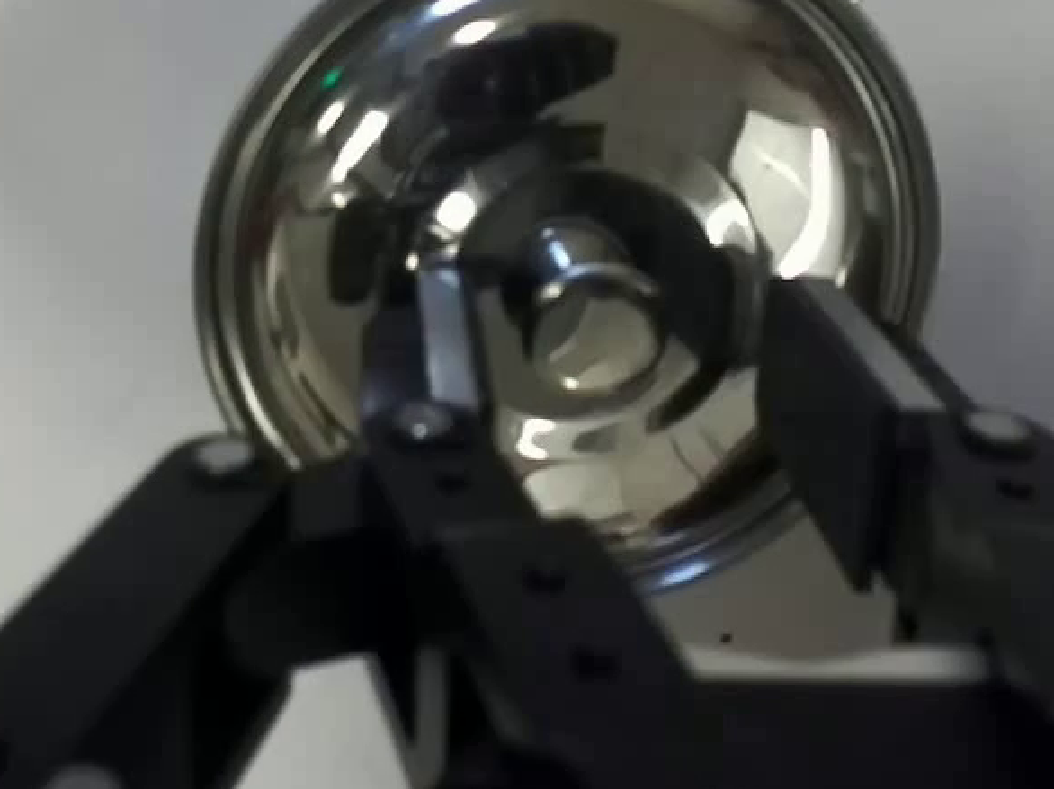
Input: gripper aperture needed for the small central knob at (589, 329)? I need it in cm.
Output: 1.7 centimetres
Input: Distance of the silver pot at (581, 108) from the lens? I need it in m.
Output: 0.178 metres
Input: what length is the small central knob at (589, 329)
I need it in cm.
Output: 2.4 centimetres
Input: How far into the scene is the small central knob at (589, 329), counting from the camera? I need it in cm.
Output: 17.8 centimetres
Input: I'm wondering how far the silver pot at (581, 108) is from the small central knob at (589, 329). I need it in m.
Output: 0.030 metres
